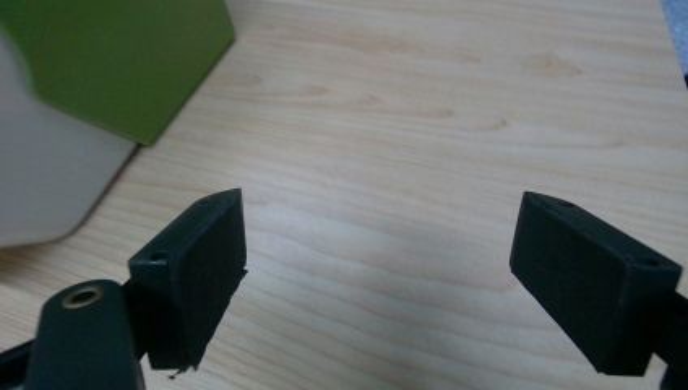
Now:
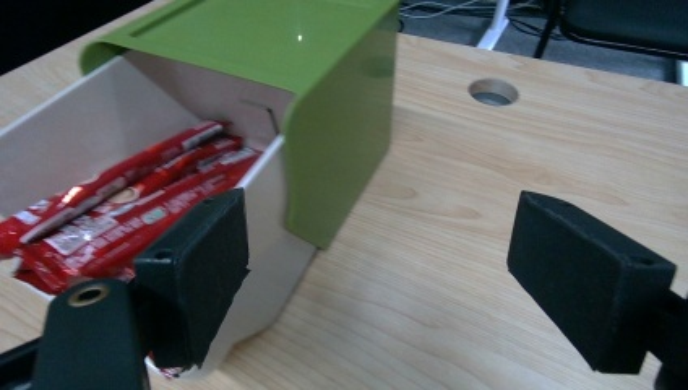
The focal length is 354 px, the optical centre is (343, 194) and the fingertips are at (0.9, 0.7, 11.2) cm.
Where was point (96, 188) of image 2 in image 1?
out of view
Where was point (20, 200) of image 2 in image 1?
out of view
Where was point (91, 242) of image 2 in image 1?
out of view
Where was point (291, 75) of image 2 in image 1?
out of view
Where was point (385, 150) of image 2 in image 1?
[230, 41]
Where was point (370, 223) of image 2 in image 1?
[204, 113]
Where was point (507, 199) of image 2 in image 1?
[359, 71]
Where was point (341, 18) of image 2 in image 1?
out of view
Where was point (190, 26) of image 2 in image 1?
out of view
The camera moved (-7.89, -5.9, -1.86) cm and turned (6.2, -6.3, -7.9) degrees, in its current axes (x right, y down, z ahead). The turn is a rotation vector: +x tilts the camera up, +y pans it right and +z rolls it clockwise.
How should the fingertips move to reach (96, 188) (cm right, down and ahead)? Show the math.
Same point in image 1: out of view, so can't triangulate
Depth by eye ≈ 19.0 cm
Right of the camera = (x - centre x) · depth / focal length = (96 - 343) · 19.0 / 354 = -13.3 cm
Down from the camera = (y - centre y) · depth / focal length = (188 - 194) · 19.0 / 354 = -0.3 cm
From the fingertips = (right, down, depth) - fingertips = (-13.3, -0.3, 19.0) - (0.9, 0.7, 11.2) = (-14.2, -1.0, 7.8) cm
Between the fingers? no
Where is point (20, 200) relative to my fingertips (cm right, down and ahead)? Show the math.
Same point in image 1: out of view, so can't triangulate
Depth by eye ≈ 18.4 cm
Right of the camera ≈ -17.0 cm
Down from the camera ≈ 0.3 cm
From the fingertips = (right, down, depth) - fingertips = (-17.0, 0.3, 18.4) - (0.9, 0.7, 11.2) = (-17.9, -0.4, 7.2) cm
Between the fingers? no
